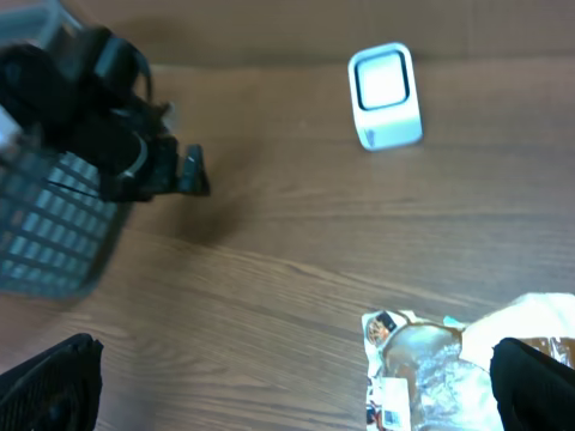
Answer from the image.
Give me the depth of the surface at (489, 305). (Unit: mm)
Roughly 433 millimetres
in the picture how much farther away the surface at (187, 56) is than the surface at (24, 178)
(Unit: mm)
Roughly 313 millimetres
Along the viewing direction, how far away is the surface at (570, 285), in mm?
Roughly 408 millimetres
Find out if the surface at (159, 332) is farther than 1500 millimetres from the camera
Nope
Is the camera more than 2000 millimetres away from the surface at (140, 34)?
Nope
